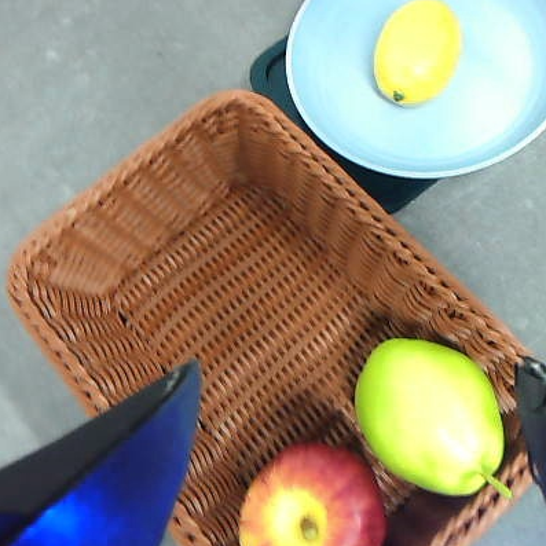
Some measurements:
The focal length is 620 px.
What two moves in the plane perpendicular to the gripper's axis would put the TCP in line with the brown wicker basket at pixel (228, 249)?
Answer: Move the gripper 0.089 metres to the left and 0.074 metres down.
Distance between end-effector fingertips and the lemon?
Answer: 0.339 metres, roughly.
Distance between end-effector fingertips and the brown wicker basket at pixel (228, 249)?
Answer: 0.306 metres, roughly.
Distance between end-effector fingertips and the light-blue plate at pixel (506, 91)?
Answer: 0.363 metres, roughly.
